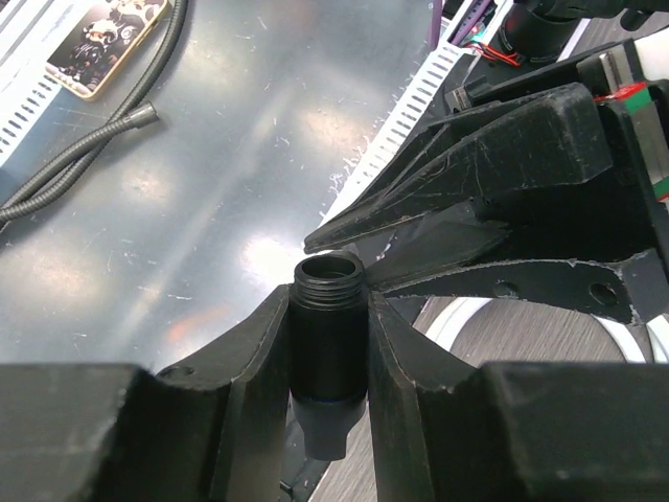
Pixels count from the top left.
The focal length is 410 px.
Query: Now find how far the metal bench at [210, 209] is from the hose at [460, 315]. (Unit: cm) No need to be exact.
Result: ~27 centimetres
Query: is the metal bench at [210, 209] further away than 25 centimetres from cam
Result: yes
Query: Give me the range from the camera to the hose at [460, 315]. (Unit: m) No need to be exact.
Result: ~0.37 metres
